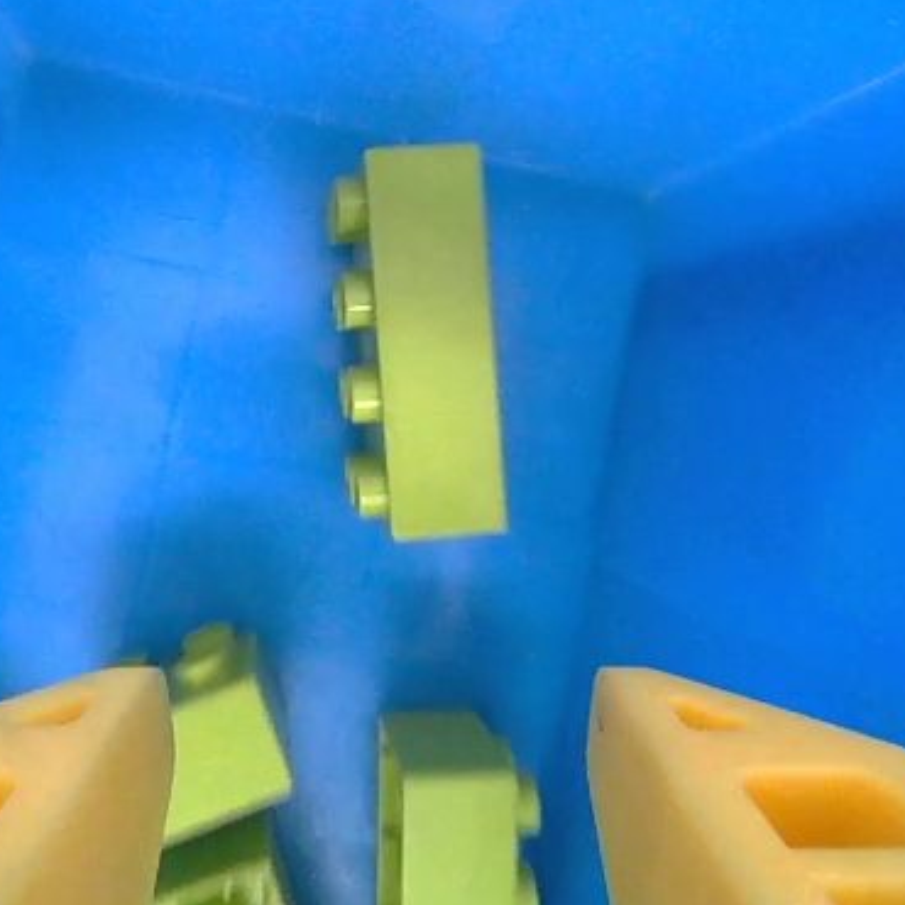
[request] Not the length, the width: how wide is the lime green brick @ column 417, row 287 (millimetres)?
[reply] 21 millimetres
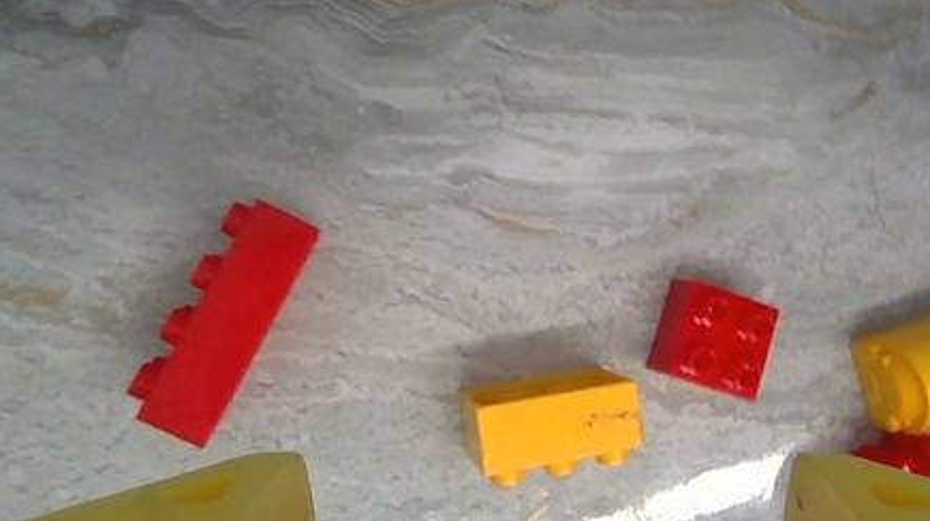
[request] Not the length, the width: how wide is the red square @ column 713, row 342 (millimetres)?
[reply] 36 millimetres
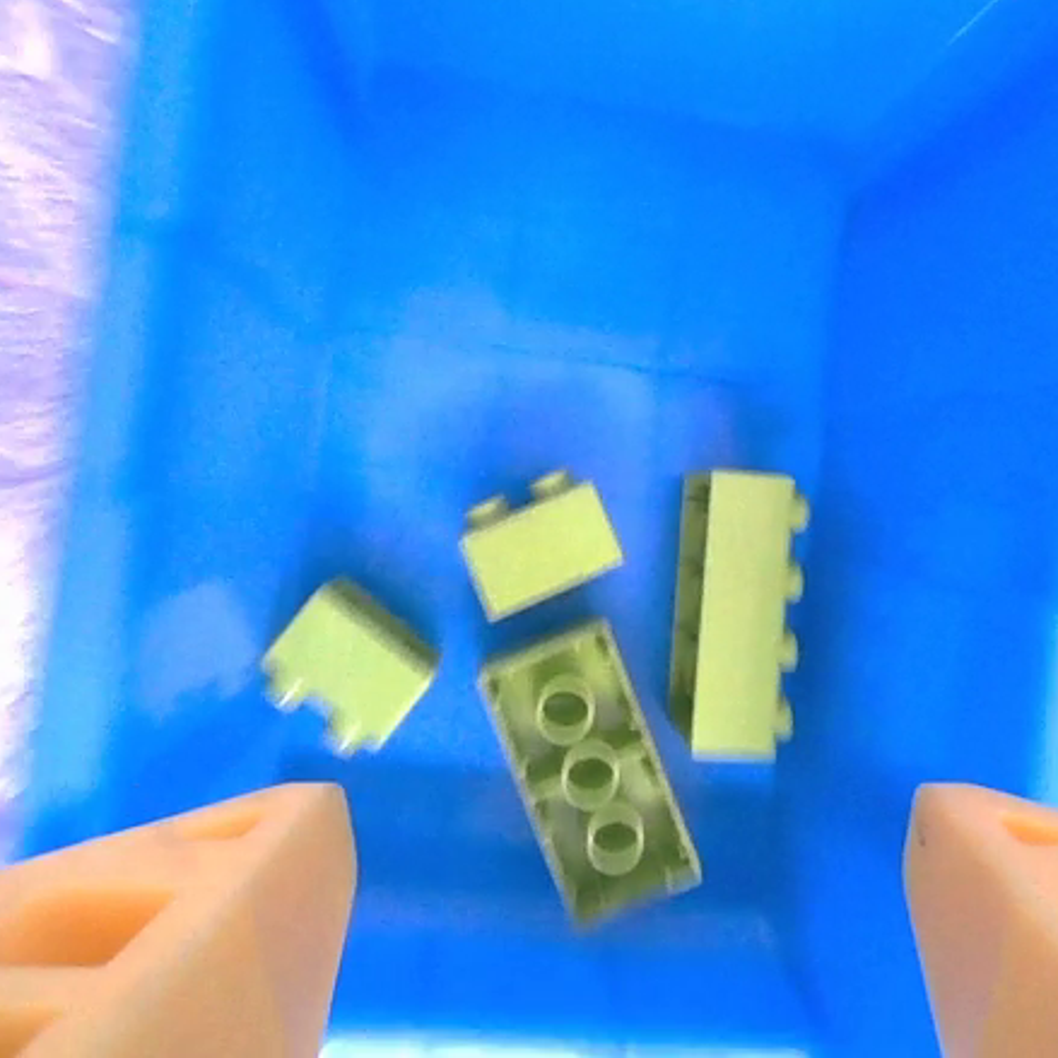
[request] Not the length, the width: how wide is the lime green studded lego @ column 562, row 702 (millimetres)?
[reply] 31 millimetres
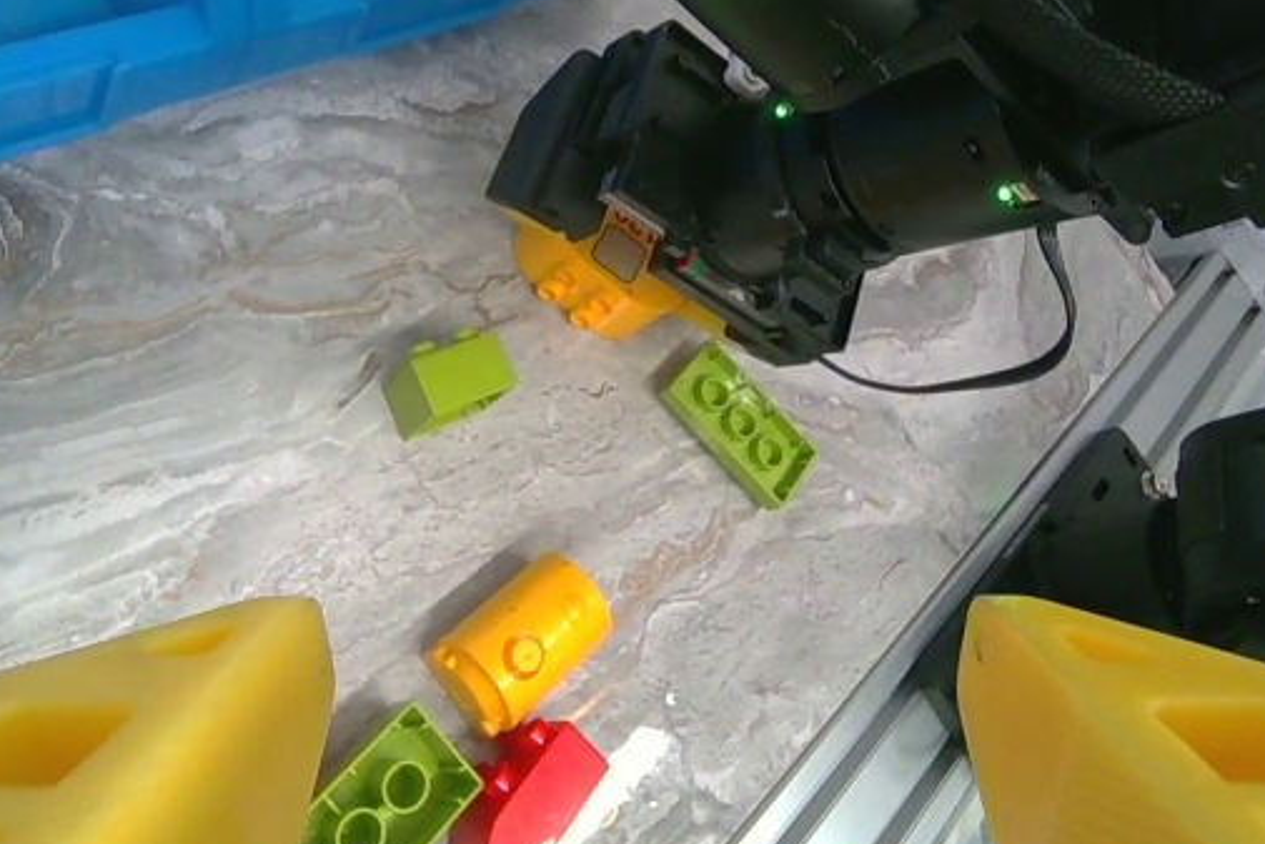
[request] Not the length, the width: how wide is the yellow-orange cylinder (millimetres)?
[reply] 32 millimetres
